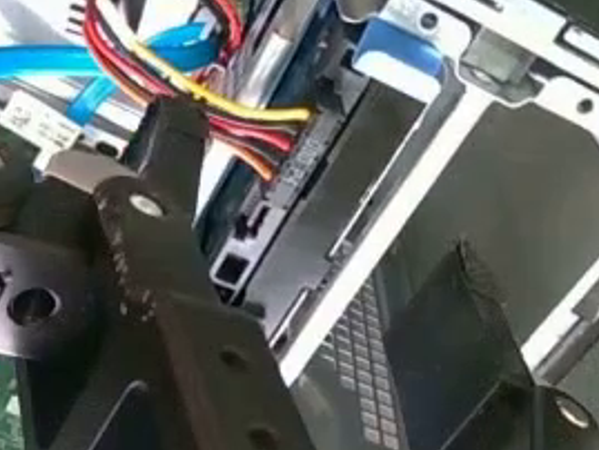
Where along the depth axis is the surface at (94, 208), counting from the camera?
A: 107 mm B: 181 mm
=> A
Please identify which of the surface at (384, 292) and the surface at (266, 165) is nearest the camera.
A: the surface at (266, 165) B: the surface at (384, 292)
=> A
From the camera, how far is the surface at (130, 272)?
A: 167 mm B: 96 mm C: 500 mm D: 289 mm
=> B
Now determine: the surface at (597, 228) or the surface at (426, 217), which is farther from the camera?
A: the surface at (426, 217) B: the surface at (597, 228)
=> A
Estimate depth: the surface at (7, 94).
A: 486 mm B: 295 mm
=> B
